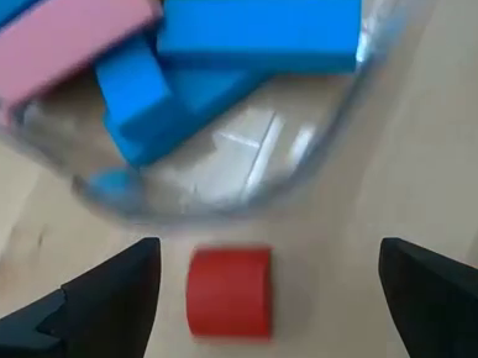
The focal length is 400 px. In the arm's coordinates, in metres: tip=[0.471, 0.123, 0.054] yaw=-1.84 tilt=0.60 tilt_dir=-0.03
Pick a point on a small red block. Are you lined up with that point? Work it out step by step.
Small red block: pixel (229, 290)
Where the gripper would land if it went straight down: (278, 271)
Error right in the picture ≈ -0.017 m
Error up in the picture ≈ -0.008 m
Picture right, in the arm's axes = (cos(yaw), sin(yaw)) = (cos(-1.84), sin(-1.84)) = (-0.266, -0.964)
Picture up, in the arm's axes = (-sin(yaw), cos(yaw)) = (0.964, -0.266)
Move = error right × picture right + error up × picture up = -0.017 × (-0.266, -0.964) + (-0.008) × (0.964, -0.266) = (-0.003, 0.019) m
Goal = tip + move = (0.471, 0.123) + (-0.003, 0.019) = (0.468, 0.142) m
Distance to move = √((-0.003)² + 0.019²) = 0.019 m
Lined up (within 0.02 m)? 0.019 < 0.02, so yes
